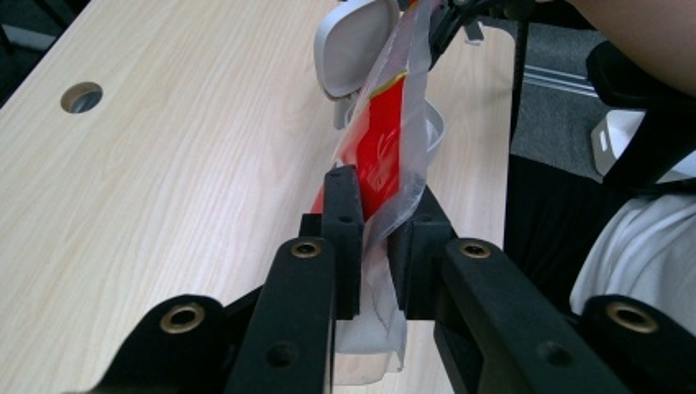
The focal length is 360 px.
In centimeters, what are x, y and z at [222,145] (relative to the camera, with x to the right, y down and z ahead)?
(-14.1, -5.8, 40.5)

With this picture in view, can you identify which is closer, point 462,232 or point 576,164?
point 462,232

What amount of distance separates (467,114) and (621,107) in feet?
0.511

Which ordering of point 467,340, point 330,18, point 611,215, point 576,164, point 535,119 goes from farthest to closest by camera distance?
1. point 535,119
2. point 576,164
3. point 611,215
4. point 330,18
5. point 467,340

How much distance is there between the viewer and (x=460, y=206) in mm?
374

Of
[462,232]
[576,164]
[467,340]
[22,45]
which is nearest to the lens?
[467,340]

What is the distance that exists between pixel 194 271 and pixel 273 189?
4.42 inches

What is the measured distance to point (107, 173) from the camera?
388 mm

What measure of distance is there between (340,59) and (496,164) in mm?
223

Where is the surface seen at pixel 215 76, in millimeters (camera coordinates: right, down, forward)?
(-165, -152, 449)

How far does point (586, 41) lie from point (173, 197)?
1.545 meters

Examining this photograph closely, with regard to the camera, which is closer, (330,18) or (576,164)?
(330,18)

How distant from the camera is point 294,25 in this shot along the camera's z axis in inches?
19.22

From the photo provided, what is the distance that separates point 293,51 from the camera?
1.534 feet

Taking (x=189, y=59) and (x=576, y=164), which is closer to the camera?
(x=189, y=59)

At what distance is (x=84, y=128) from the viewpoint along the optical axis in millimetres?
414

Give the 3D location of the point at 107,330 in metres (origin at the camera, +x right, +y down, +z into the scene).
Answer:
(-0.216, 0.122, 0.319)

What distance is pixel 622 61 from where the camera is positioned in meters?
0.383

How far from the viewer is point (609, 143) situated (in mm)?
1027

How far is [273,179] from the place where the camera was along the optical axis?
386 millimetres

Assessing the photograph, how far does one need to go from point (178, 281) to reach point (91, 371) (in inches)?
3.87

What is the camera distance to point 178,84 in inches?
17.43

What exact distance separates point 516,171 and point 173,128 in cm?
44.2
